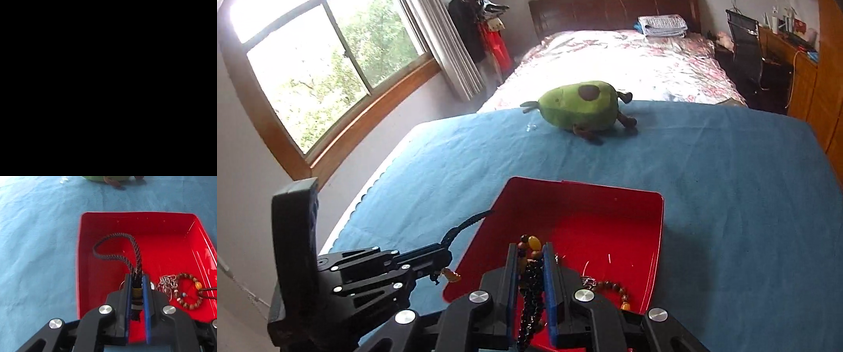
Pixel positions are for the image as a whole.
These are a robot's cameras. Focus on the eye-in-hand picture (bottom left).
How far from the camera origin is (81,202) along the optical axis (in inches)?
15.82

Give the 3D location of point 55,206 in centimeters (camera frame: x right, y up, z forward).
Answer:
(-14.7, 14.5, 39.3)

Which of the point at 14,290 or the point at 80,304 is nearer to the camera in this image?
the point at 80,304

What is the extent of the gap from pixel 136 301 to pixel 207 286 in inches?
9.84

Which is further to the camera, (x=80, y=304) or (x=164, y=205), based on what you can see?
(x=164, y=205)

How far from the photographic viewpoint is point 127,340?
7.4 cm

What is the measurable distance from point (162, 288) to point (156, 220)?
0.145 metres

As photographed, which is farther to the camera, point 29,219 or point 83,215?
point 29,219

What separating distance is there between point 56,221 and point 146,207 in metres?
0.238

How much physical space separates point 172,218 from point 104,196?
20.2cm

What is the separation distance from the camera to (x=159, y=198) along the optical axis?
42.4 cm

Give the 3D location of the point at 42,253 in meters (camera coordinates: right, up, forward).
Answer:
(-0.142, 0.018, 0.322)

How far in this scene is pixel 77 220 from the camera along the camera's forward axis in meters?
0.369

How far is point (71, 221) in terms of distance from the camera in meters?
0.367

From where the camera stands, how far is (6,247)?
12.79 inches

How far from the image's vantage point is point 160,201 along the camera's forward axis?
418 millimetres

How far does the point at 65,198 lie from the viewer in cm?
40.9

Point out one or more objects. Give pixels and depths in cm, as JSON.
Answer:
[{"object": "tray", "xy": [212, 249], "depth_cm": 26.5}, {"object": "blanket", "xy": [5, 239], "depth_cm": 33.7}]
